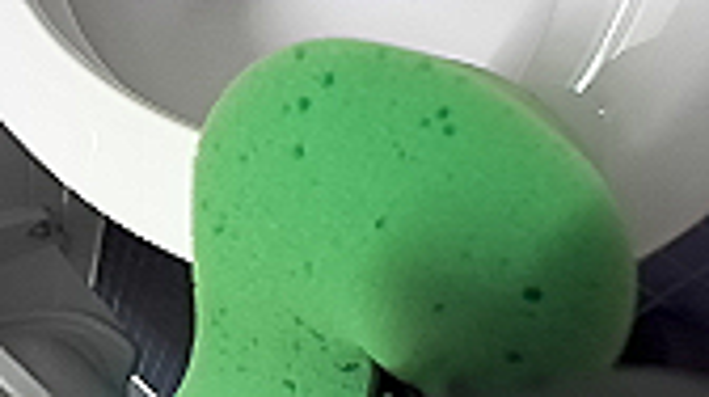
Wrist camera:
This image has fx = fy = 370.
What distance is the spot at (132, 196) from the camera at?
approx. 21.8 cm
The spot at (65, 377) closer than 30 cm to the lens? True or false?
false
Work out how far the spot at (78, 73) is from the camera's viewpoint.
approx. 21.6 cm
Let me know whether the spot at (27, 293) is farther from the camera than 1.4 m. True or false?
false
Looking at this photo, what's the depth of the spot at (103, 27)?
approx. 28.3 cm
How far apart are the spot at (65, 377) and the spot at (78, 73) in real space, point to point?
approx. 64.6 cm
